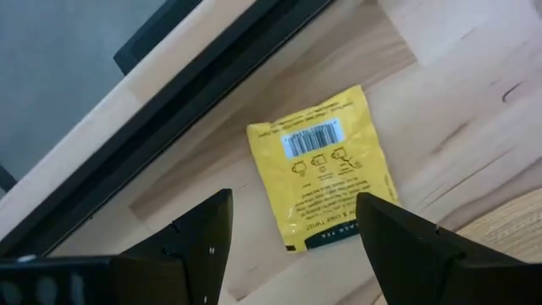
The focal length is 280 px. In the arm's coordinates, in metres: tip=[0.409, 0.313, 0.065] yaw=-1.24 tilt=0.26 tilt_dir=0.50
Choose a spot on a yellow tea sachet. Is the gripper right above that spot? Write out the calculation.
Yellow tea sachet: pixel (326, 179)
Going straight down, the gripper lands at: (296, 185)
Gap right in the image ≈ 0.016 m
Gap up in the image ≈ 0.004 m
Image right, in the arm's axes = (cos(yaw), sin(yaw)) = (cos(-1.24), sin(-1.24)) = (0.325, -0.946)
Image up, in the arm's axes = (-sin(yaw), cos(yaw)) = (0.946, 0.325)
Move = gap right · image right + gap up · image up = 0.016 · (0.325, -0.946) + 0.004 · (0.946, 0.325) = (0.009, -0.014) m
Goal = tip + move = (0.409, 0.313) + (0.009, -0.014) = (0.418, 0.299) m
Length of the move = √(0.009² + (-0.014)²) = 0.017 m
Lined up (within 0.02 m)? 0.017 < 0.02, so yes
